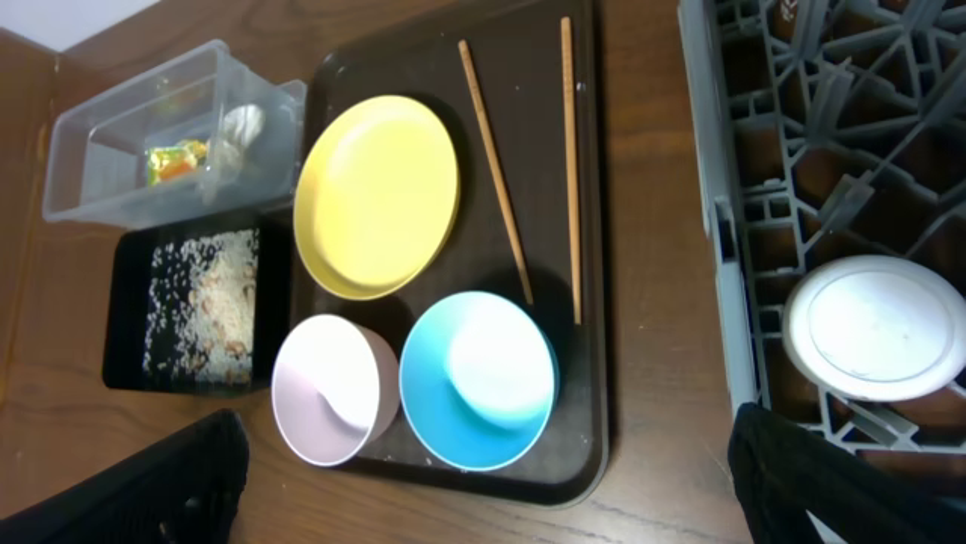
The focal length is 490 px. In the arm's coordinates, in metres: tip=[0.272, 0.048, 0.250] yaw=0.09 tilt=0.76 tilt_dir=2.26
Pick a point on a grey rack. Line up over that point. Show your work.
Grey rack: pixel (826, 77)
Going straight down, the gripper lands at: (667, 384)
Gap right in the picture ≈ 0.090 m
Gap up in the picture ≈ 0.145 m
Picture right, in the arm's axes = (cos(yaw), sin(yaw)) = (cos(0.09), sin(0.09)) = (0.996, 0.090)
Picture up, in the arm's axes = (-sin(yaw), cos(yaw)) = (-0.090, 0.996)
Move = gap right × picture right + gap up × picture up = 0.090 × (0.996, 0.090) + 0.145 × (-0.090, 0.996) = (0.077, 0.153) m
New position = tip + move = (0.272, 0.048) + (0.077, 0.153) = (0.349, 0.201) m
Distance to move = √(0.077² + 0.153²) = 0.171 m
Lined up to begin with (within 0.02 m)? 0.171 ≥ 0.02, so no
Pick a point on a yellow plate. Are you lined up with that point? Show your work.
Yellow plate: pixel (378, 194)
Going straight down, the gripper lands at: (667, 384)
Gap right in the picture ≈ -0.240 m
Gap up in the picture ≈ 0.162 m
Picture right, in the arm's axes = (cos(yaw), sin(yaw)) = (cos(0.09), sin(0.09)) = (0.996, 0.090)
Picture up, in the arm's axes = (-sin(yaw), cos(yaw)) = (-0.090, 0.996)
Move = gap right × picture right + gap up × picture up = -0.240 × (0.996, 0.090) + 0.162 × (-0.090, 0.996) = (-0.254, 0.140) m
New position = tip + move = (0.272, 0.048) + (-0.254, 0.140) = (0.018, 0.188) m
Distance to move = √((-0.254)² + 0.140²) = 0.290 m
Lined up (within 0.02 m)? 0.290 ≥ 0.02, so no
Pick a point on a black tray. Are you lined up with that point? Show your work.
Black tray: pixel (400, 62)
Going straight down, the gripper lands at: (667, 384)
Gap right in the picture ≈ -0.218 m
Gap up in the picture ≈ 0.288 m
Picture right, in the arm's axes = (cos(yaw), sin(yaw)) = (cos(0.09), sin(0.09)) = (0.996, 0.090)
Picture up, in the arm's axes = (-sin(yaw), cos(yaw)) = (-0.090, 0.996)
Move = gap right × picture right + gap up × picture up = -0.218 × (0.996, 0.090) + 0.288 × (-0.090, 0.996) = (-0.243, 0.267) m
New position = tip + move = (0.272, 0.048) + (-0.243, 0.267) = (0.029, 0.315) m
Distance to move = √((-0.243)² + 0.267²) = 0.361 m
Lined up (within 0.02 m)? 0.361 ≥ 0.02, so no
